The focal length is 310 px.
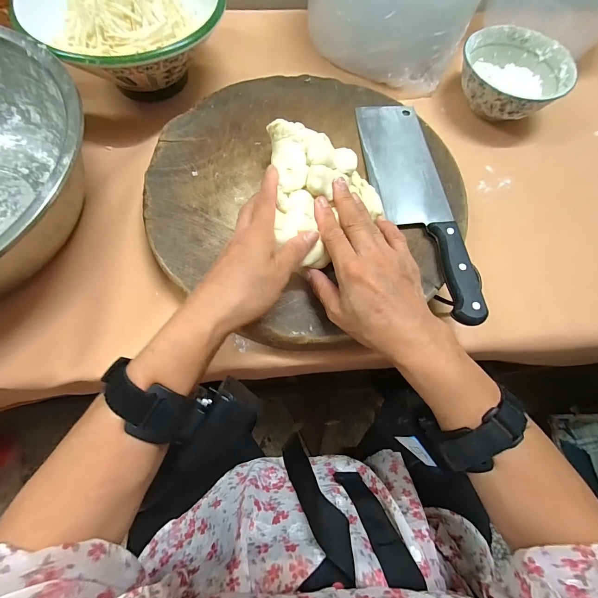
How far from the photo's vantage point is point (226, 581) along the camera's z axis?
0.246 meters

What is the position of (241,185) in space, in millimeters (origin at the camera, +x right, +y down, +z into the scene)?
(-64, -126, 348)

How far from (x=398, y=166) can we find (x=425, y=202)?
58mm

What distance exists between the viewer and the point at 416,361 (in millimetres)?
237

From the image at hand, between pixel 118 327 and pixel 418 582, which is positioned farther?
pixel 118 327

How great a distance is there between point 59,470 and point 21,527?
0.031 meters

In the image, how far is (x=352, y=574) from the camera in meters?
0.239

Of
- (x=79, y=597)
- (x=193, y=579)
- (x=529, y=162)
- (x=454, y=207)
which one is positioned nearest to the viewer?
(x=79, y=597)

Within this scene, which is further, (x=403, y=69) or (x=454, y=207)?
(x=403, y=69)

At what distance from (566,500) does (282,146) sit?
35.5 cm

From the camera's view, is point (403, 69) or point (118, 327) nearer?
point (118, 327)

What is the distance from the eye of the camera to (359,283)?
0.244 metres

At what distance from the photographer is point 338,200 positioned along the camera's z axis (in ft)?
0.922

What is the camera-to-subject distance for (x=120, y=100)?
441 millimetres

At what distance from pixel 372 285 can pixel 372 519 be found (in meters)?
0.224

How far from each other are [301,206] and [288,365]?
159 mm

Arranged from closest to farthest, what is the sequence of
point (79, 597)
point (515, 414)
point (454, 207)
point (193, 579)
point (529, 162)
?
point (79, 597) < point (515, 414) < point (193, 579) < point (454, 207) < point (529, 162)

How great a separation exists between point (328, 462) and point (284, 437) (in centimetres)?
60.3

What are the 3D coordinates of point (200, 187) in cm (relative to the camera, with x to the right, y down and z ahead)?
(-10.9, -12.3, 34.5)

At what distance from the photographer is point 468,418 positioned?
0.230m

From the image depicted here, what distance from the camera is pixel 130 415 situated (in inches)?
8.14

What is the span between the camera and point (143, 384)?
0.207 m

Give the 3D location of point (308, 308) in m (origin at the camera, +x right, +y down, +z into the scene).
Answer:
(0.009, 0.010, 0.301)
